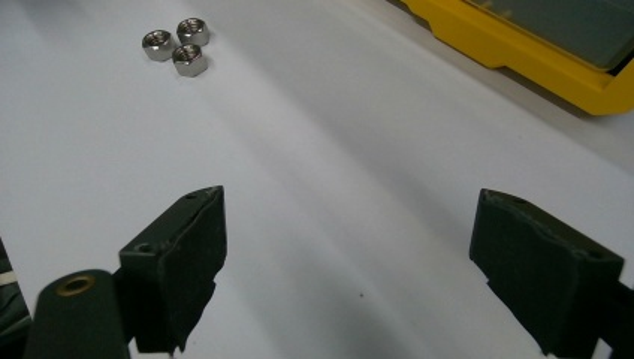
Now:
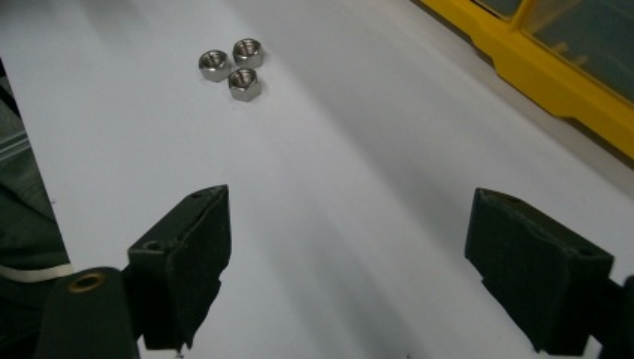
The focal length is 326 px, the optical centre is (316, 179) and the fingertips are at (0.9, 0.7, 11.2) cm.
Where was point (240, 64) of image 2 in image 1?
[184, 41]
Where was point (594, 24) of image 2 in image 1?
out of view
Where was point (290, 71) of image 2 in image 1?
[236, 45]
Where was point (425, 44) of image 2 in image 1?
[365, 14]
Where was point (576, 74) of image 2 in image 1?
[506, 26]
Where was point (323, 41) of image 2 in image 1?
[268, 18]
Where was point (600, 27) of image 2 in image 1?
out of view
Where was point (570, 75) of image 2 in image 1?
[501, 28]
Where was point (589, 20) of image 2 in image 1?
out of view
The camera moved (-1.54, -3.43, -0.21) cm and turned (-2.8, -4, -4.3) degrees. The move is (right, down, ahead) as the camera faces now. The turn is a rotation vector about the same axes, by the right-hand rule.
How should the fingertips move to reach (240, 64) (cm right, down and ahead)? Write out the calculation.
In image 1: (184, 41)
Lens distortion: small
Corrected for the turn = (184, 41) rotated by (2.8, 4, 4.3) degrees = (218, 17)
Parallax in y = 17 − 64 = -47 px
Pixels from centre = 17 − 179 = -162 px
Depth = (focal length × move down − pixels from centre × move ahead) ÷ parallax = (326 × (-3.43) − (-162) × (-0.21)) ÷ (-47) = (-1118.18 − 34.02) ÷ (-47) = -1152.2 ÷ (-47) = 24.5 cm
Right of the camera = (x − centre x) × depth ÷ focal length = (240 − 316) × 24.5 ÷ 326 = -5.7 cm
Down from the camera = (y − centre y) × depth ÷ focal length = (64 − 179) × 24.5 ÷ 326 = -8.6 cm
From the fingertips = (right, down, depth) − fingertips = (-5.7, -8.6, 24.5) − (0.9, 0.7, 11.2) = (-6.6, -9.3, 13.3) cm
Between the fingers? no
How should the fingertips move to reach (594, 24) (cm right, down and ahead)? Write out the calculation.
In image 1: out of view, so can't triangulate
Depth by eye ≈ 17.7 cm
Right of the camera = (x − centre x) × depth ÷ focal length = (594 − 316) × 17.7 ÷ 326 = 15.1 cm
Down from the camera = (y − centre y) × depth ÷ focal length = (24 − 179) × 17.7 ÷ 326 = -8.4 cm
From the fingertips = (right, down, depth) − fingertips = (15.1, -8.4, 17.7) − (0.9, 0.7, 11.2) = (14.2, -9.1, 6.5) cm
Between the fingers? no
